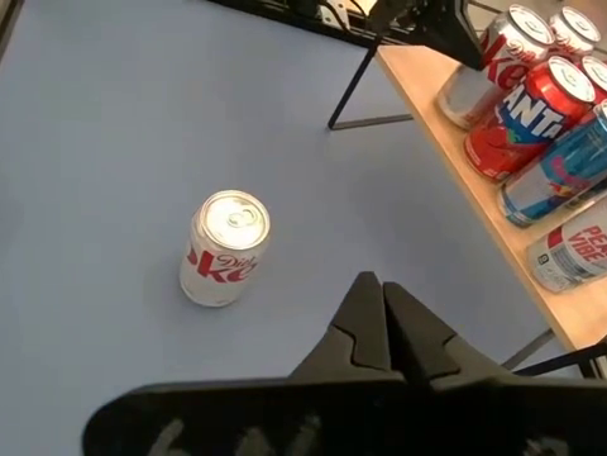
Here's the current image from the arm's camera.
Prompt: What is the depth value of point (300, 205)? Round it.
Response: 52 cm

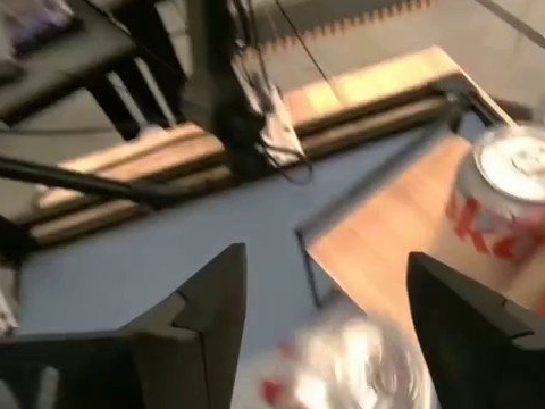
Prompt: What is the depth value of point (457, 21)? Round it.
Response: 196 cm

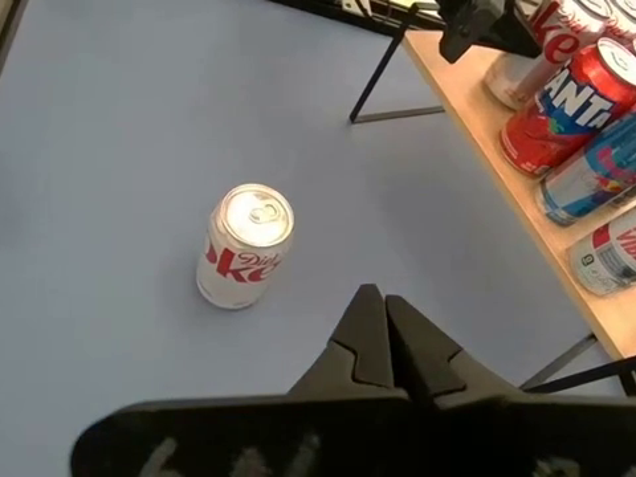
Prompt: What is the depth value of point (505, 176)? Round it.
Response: 41 cm

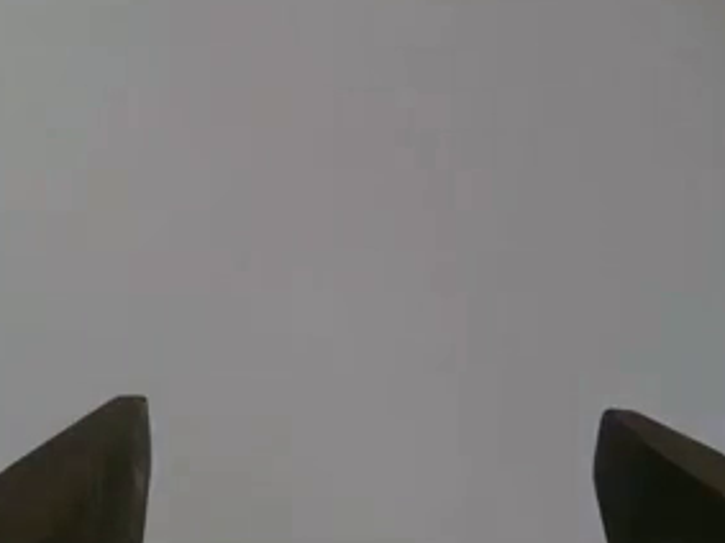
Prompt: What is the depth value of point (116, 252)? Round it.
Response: 22 cm

